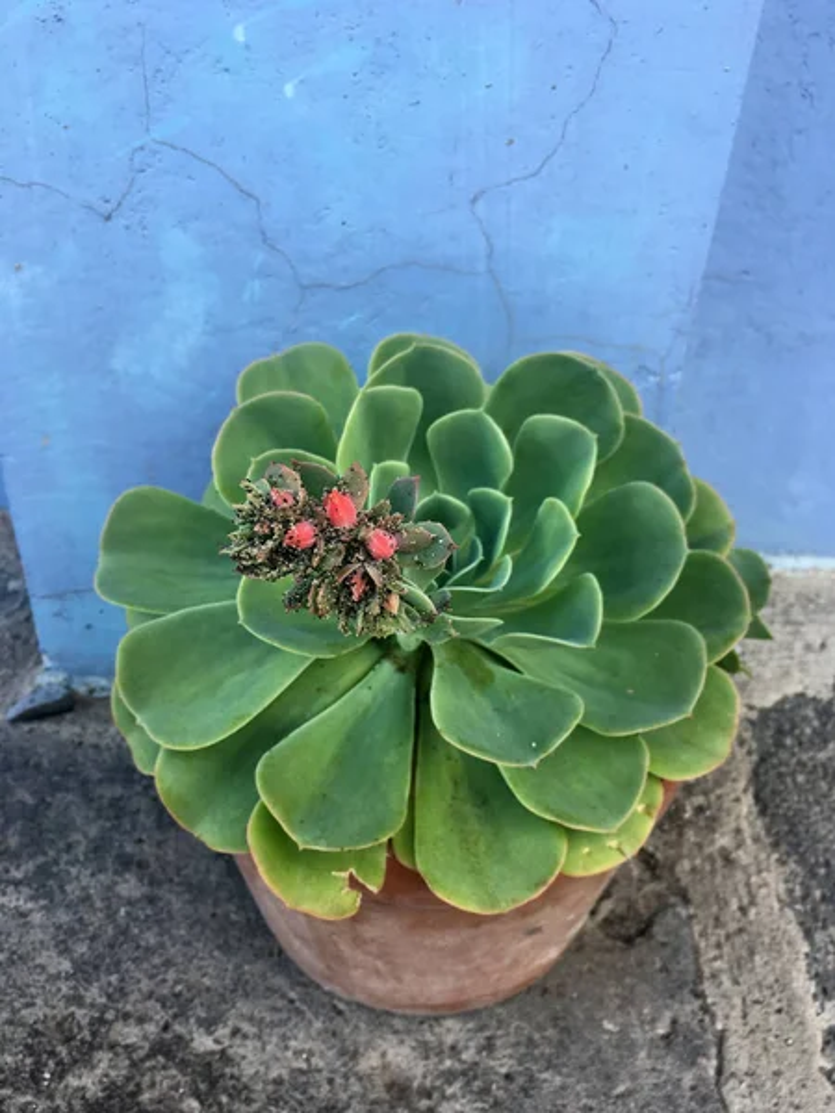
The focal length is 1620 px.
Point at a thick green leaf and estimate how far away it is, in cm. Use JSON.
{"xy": [238, 755], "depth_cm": 83.9}
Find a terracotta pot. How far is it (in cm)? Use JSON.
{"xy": [431, 943], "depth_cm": 88.9}
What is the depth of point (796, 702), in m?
1.145
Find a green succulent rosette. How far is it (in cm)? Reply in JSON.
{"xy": [431, 624], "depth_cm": 79.4}
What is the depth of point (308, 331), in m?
1.010
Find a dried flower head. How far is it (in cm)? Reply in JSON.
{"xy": [338, 548], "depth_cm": 65.8}
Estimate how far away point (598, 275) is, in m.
0.987
